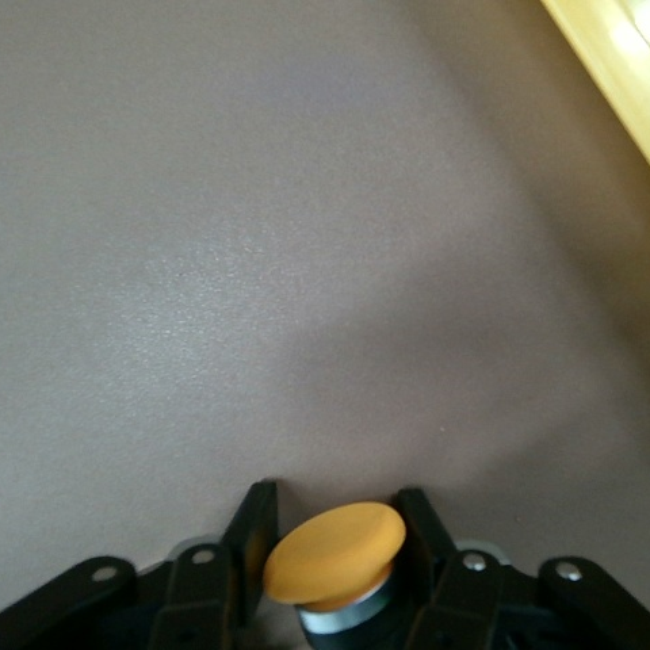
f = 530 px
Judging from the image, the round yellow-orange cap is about 37 mm long.
